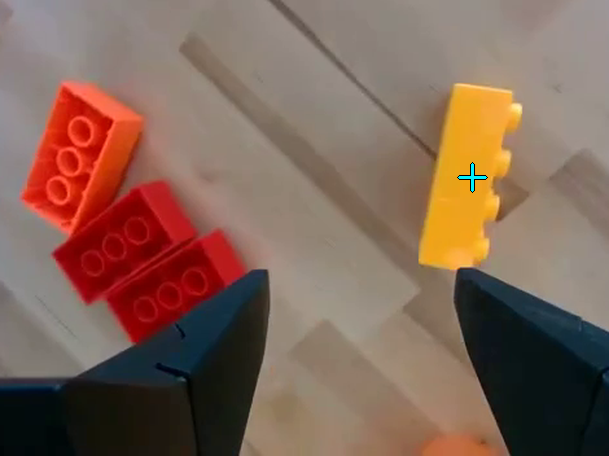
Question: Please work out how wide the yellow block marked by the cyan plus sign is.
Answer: 2 cm.

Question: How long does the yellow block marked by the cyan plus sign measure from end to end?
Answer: 6 cm.

